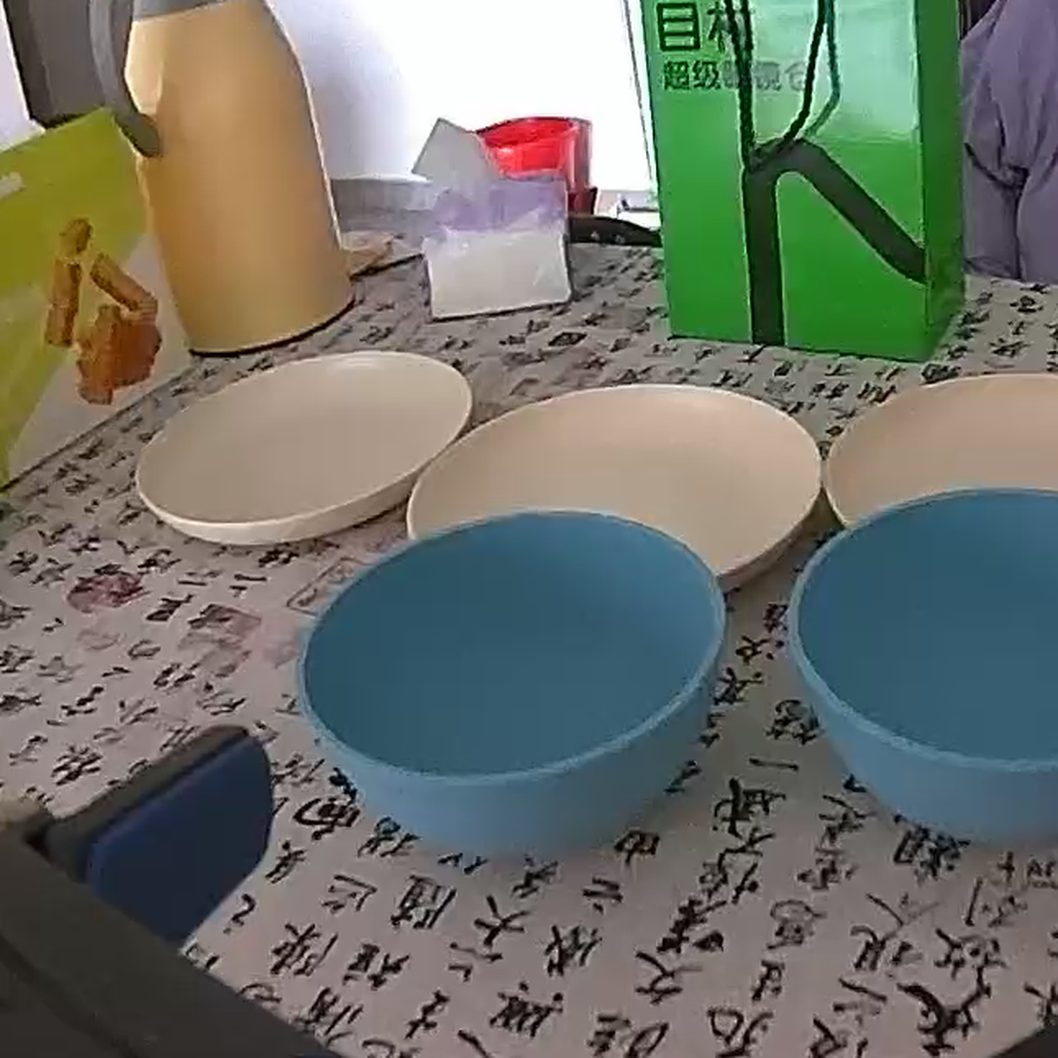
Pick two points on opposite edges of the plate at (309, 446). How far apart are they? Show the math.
Physical size ≈ 20.7 cm
Edge pixels: (145, 502), (469, 394)
Size in pixels = √((469 - 145)² + (502 - 394)²) = 342 px
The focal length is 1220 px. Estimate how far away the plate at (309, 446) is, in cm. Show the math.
Depth = focal length · physical size / size in pixels = 1220 · 20.7 / 342 = 73.8 cm
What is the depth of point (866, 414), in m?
0.64
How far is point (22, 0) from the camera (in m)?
4.21
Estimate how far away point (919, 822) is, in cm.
39.6
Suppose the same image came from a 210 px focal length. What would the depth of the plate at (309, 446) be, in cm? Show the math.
Depth = focal length · physical size / size in pixels = 210 · 20.7 / 342 = 12.7 cm
